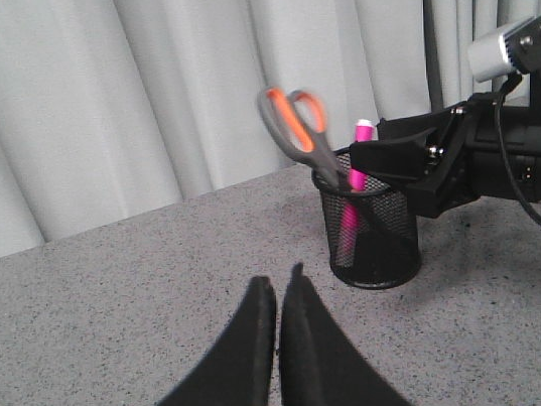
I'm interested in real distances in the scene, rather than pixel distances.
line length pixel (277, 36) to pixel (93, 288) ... 33.4 cm
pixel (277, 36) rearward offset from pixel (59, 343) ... 13.2 cm
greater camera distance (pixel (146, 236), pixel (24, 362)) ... pixel (146, 236)
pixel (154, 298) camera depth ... 45.9 cm
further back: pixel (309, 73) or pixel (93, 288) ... pixel (309, 73)
